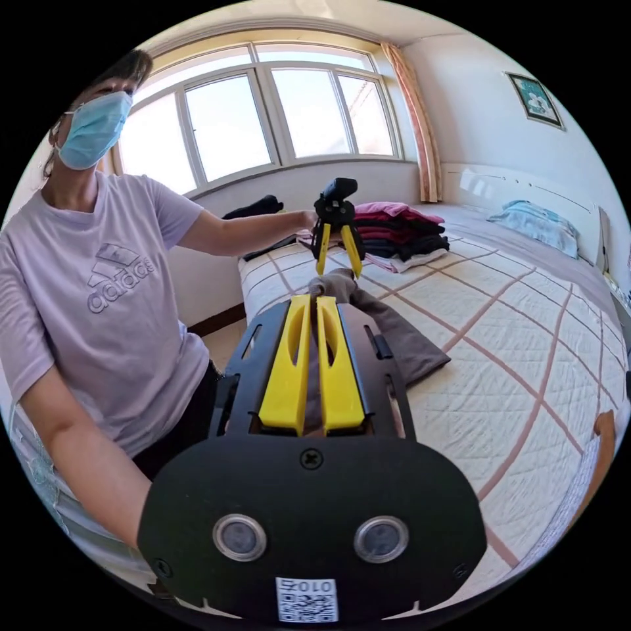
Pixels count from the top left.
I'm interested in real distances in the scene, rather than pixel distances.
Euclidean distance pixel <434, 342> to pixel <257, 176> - 147 cm
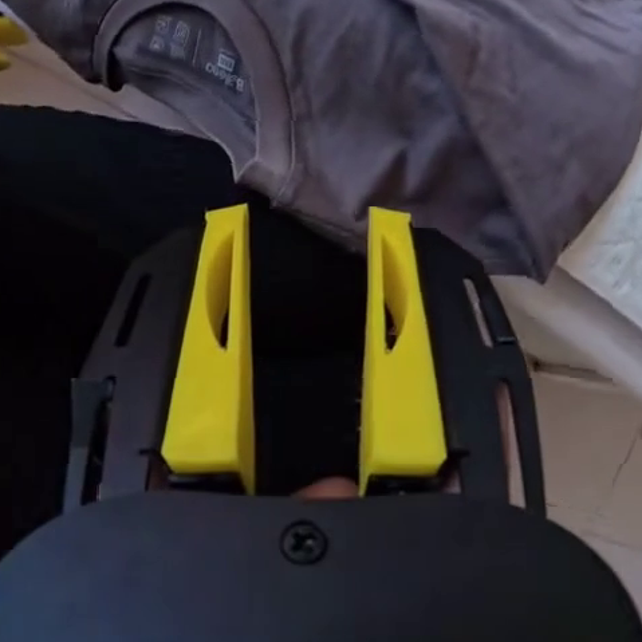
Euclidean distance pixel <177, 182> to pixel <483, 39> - 18 cm
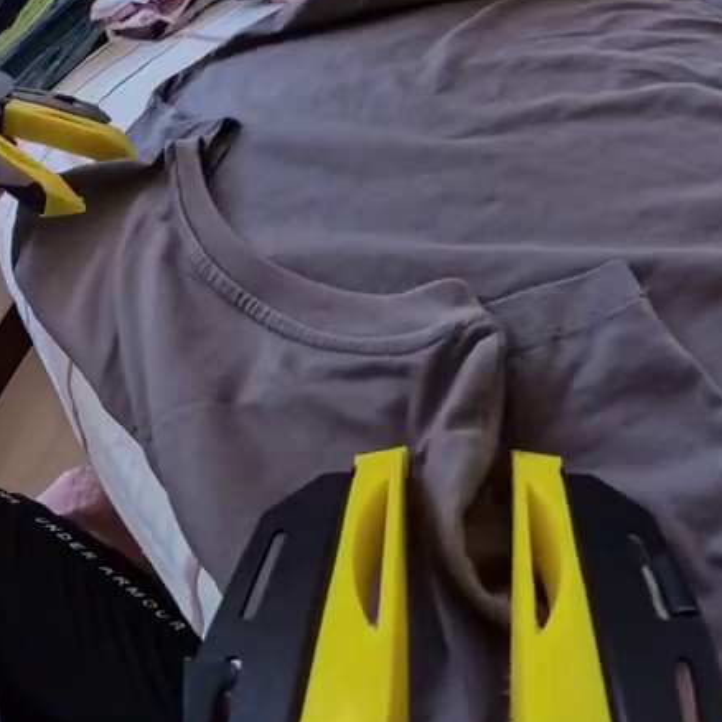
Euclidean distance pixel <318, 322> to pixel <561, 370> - 10 cm
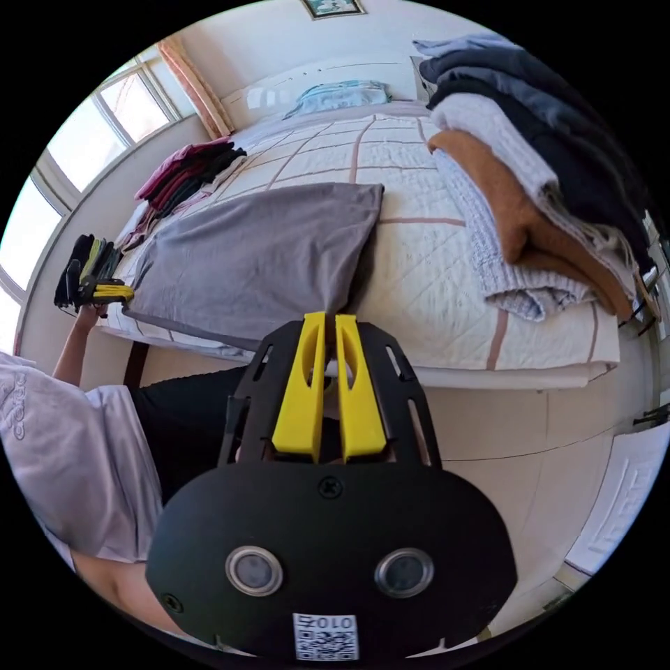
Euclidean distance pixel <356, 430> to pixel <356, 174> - 39 cm
